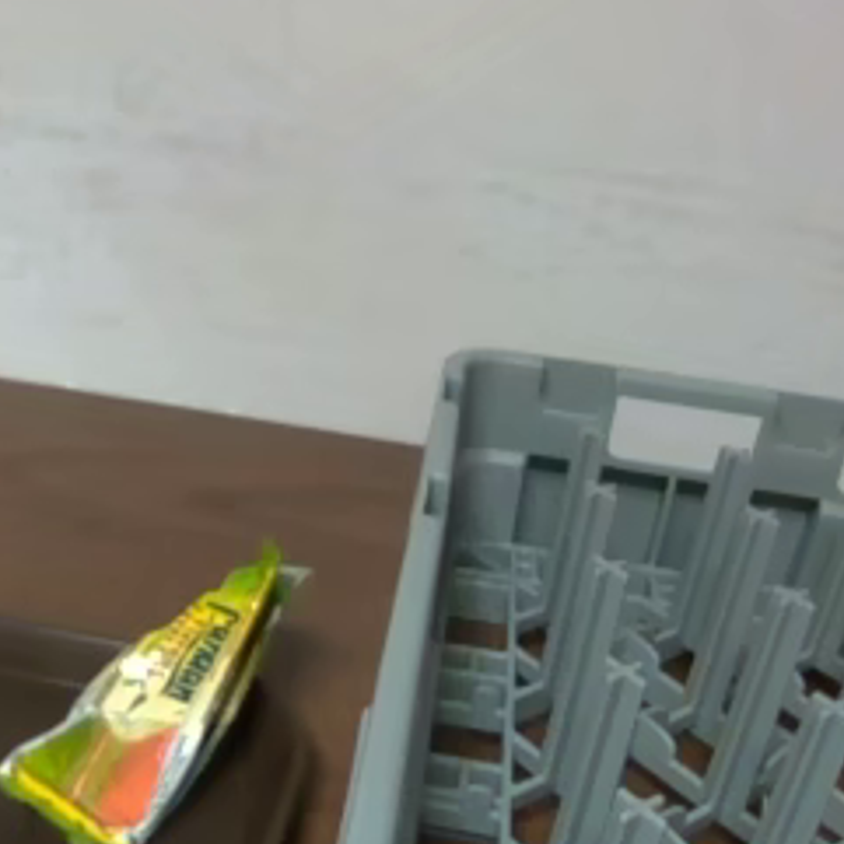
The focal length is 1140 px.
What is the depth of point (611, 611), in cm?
32.4
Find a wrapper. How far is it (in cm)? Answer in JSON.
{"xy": [145, 705], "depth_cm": 37.1}
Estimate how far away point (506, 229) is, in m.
0.55
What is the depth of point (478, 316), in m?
0.58
